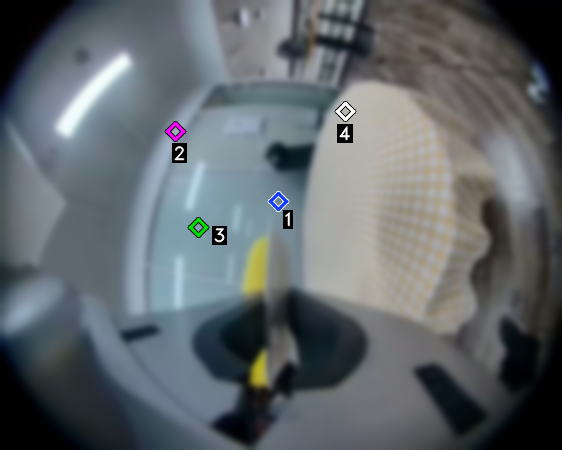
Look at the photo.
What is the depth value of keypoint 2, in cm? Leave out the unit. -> 140.8
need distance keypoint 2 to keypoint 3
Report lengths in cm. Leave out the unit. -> 160.5
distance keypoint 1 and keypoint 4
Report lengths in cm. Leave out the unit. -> 93.0
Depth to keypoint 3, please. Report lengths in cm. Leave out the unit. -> 115.4
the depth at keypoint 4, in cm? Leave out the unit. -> 33.3
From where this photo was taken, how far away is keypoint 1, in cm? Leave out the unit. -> 122.0
